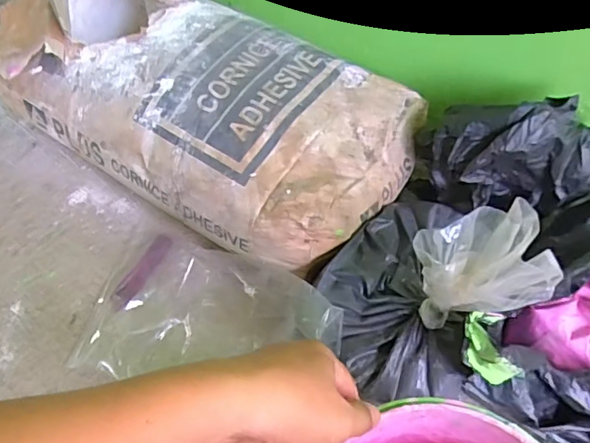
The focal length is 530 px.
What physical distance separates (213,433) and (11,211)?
572 mm

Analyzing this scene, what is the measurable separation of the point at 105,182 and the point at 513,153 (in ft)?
1.633

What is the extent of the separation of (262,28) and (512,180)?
0.334 meters

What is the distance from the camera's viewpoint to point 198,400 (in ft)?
0.761

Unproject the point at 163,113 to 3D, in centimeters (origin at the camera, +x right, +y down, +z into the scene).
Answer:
(-14.7, -12.0, 58.6)

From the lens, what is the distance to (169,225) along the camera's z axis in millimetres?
666

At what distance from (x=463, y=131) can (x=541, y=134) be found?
0.067 metres

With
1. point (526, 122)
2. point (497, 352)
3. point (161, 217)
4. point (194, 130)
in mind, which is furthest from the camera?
point (161, 217)

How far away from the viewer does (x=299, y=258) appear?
21.83 inches

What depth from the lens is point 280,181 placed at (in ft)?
1.790

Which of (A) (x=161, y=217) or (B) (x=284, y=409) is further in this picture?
(A) (x=161, y=217)

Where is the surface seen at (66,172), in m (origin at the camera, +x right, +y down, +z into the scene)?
(-0.319, -0.069, 0.717)

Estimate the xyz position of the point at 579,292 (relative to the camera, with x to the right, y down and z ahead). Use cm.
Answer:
(26.6, 6.8, 52.9)

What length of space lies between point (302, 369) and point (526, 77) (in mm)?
468

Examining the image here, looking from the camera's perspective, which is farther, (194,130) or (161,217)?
(161,217)

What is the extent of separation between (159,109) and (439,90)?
327 mm

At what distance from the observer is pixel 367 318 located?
0.514m

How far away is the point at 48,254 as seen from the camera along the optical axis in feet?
2.126

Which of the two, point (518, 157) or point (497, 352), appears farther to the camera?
point (518, 157)

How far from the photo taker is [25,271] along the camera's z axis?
629 mm

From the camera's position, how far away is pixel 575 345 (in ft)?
1.637

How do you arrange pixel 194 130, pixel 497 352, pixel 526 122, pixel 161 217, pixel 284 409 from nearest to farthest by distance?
pixel 284 409, pixel 497 352, pixel 526 122, pixel 194 130, pixel 161 217

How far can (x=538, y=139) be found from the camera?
0.512 meters
